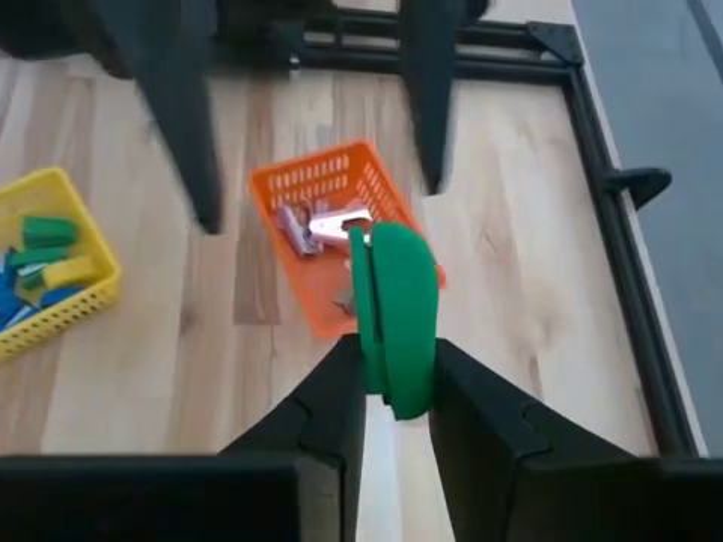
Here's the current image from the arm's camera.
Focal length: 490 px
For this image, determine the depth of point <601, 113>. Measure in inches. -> 21.6 inches
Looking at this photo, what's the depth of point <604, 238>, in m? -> 0.495 metres
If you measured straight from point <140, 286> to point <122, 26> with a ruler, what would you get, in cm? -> 33.2 centimetres
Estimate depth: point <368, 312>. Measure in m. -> 0.096 metres
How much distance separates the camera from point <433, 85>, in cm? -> 11.0 centimetres
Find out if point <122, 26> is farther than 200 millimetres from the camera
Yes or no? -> no
